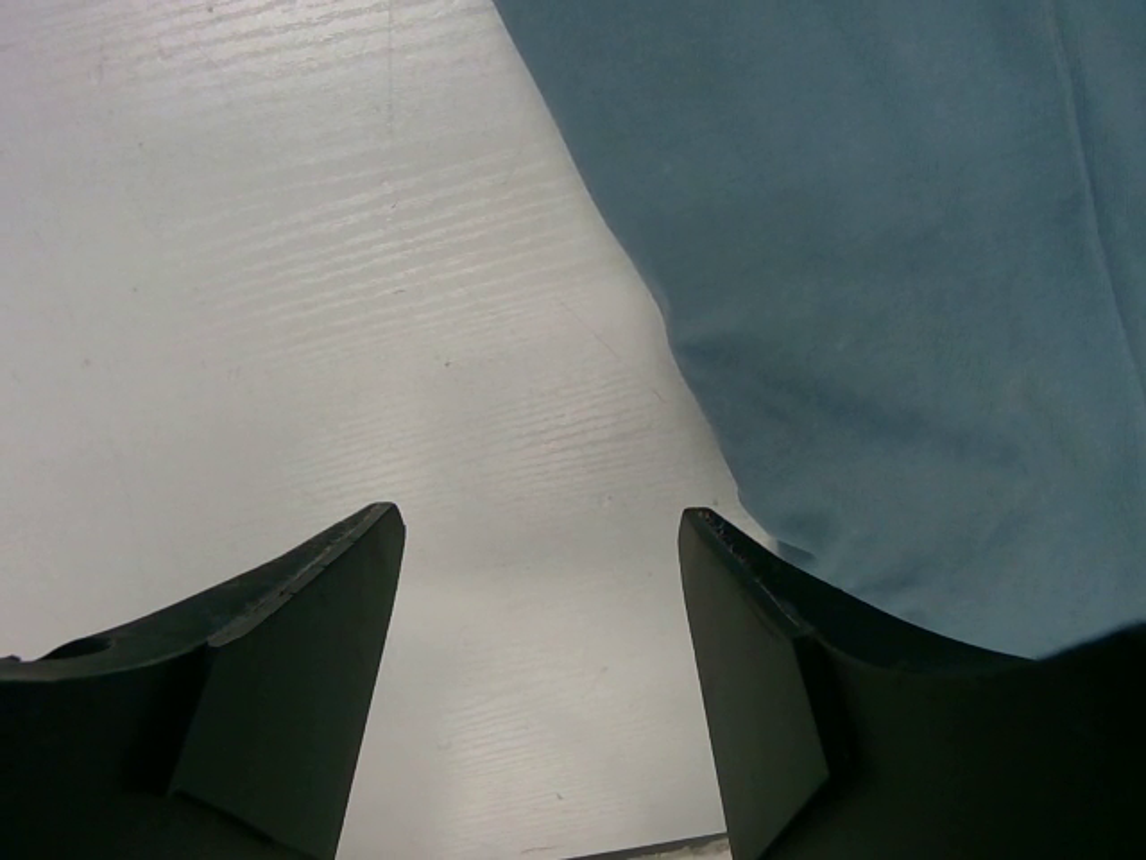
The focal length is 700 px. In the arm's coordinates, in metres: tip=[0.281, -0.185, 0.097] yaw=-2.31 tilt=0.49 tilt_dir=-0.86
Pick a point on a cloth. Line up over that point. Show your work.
Cloth: pixel (872, 205)
Where the gripper would land: (534, 397)
Error right in the picture ~ 0.098 m
Error up in the picture ~ 0.059 m
Picture right, in the arm's axes = (cos(yaw), sin(yaw)) = (cos(-2.31), sin(-2.31)) = (-0.674, -0.739)
Picture up, in the arm's axes = (-sin(yaw), cos(yaw)) = (0.739, -0.674)
Move = error right * picture right + error up * picture up = 0.098 * (-0.674, -0.739) + 0.059 * (0.739, -0.674) = (-0.022, -0.112) m
Goal = tip + move = (0.281, -0.185) + (-0.022, -0.112) = (0.259, -0.297) m
Length of the move = sqrt((-0.022)**2 + (-0.112)**2) = 0.114 m
Lined up before the move (within 0.02 m)? 0.114 >= 0.02, so no
